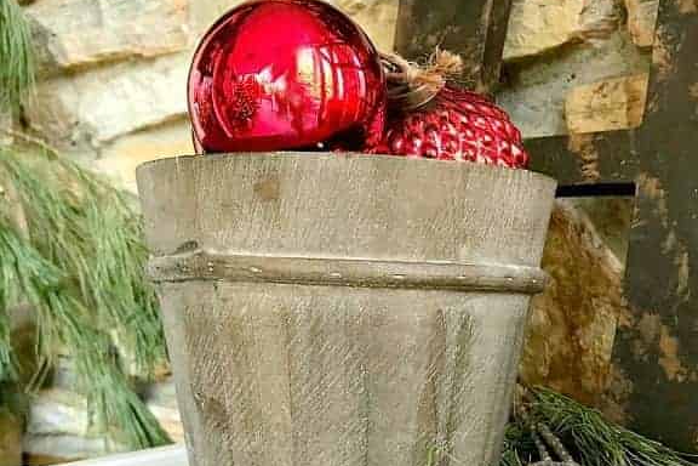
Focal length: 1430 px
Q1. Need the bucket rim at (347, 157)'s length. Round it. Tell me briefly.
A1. 17cm, roughly.

